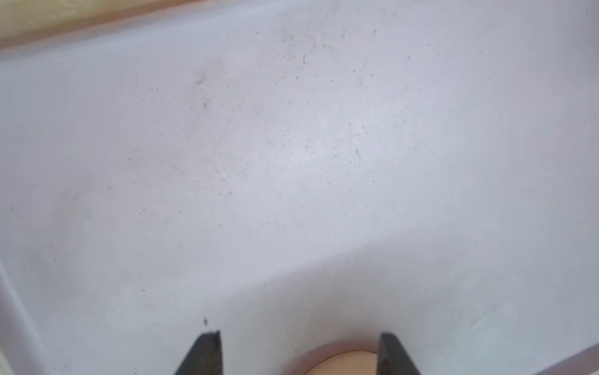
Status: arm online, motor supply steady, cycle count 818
Query: What's the depth to the tray at (291, 124)? Answer in centimeters.
Result: 18.2
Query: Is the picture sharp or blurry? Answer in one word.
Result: Blurry
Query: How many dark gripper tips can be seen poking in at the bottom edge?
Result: Two dark gripper tips are visible.
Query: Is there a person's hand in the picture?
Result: No, there isn't.
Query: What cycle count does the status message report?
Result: The reported cycle count is 818.
